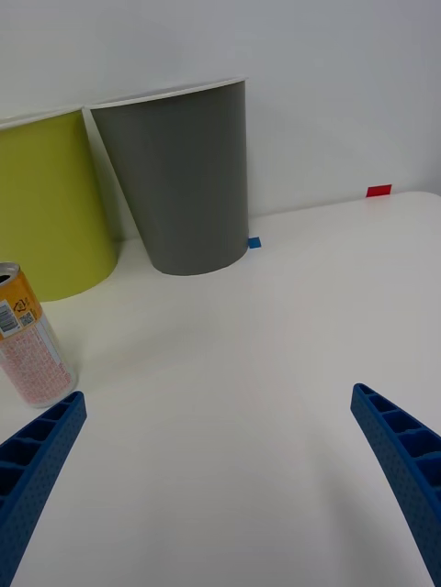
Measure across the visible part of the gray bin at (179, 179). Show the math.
True size ≈ 23.1 cm
Edges: (165, 91), (195, 274)
Size in the image = √((195 - 165)² + (274 - 91)²) = 185 px
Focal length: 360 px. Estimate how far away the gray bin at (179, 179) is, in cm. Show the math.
Distance = focal length × true size / size in the image = 360 × 23.1 / 185 = 45.0 cm
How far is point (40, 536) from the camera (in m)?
0.242
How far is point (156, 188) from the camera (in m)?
0.432
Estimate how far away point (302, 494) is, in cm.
23.9
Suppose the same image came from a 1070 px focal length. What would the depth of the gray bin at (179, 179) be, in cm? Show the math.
Distance = focal length × true size / size in the image = 1070 × 23.1 / 185 = 133.6 cm
